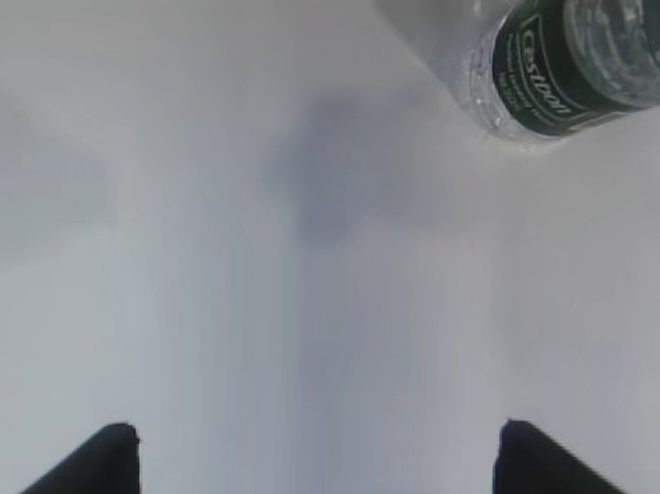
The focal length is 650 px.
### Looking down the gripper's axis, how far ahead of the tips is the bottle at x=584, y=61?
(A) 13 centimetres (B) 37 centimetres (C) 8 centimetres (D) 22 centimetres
A

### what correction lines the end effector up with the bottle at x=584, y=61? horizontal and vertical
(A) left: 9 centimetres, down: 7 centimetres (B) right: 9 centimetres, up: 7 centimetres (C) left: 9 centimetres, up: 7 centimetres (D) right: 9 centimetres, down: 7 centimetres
B

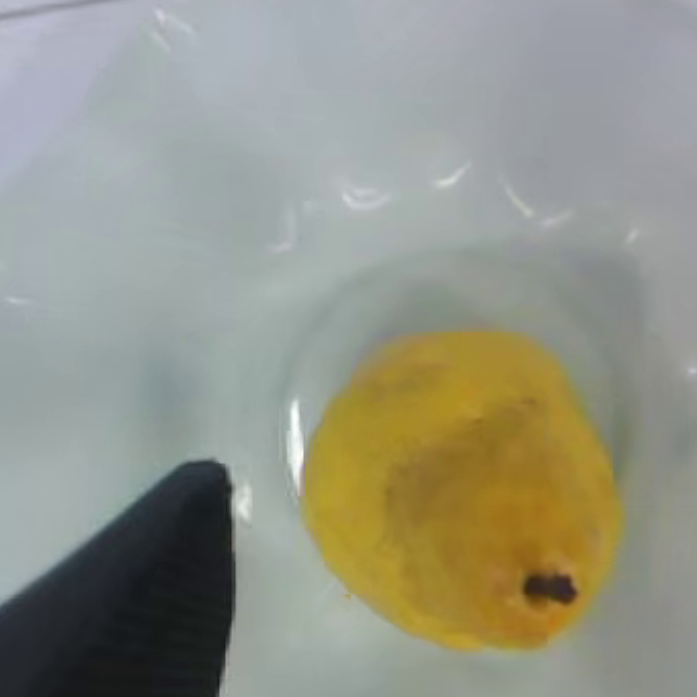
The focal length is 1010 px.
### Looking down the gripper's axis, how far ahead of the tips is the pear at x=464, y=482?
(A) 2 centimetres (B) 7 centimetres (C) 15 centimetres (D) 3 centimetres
B

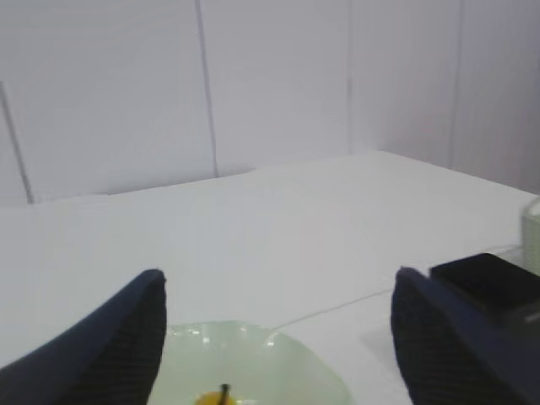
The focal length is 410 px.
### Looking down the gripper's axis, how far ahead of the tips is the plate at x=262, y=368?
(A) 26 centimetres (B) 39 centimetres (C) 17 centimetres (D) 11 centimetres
C

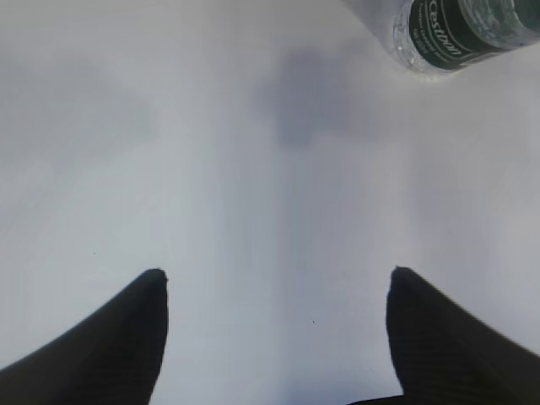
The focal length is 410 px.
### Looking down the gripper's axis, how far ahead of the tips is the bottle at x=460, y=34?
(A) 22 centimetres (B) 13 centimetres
B

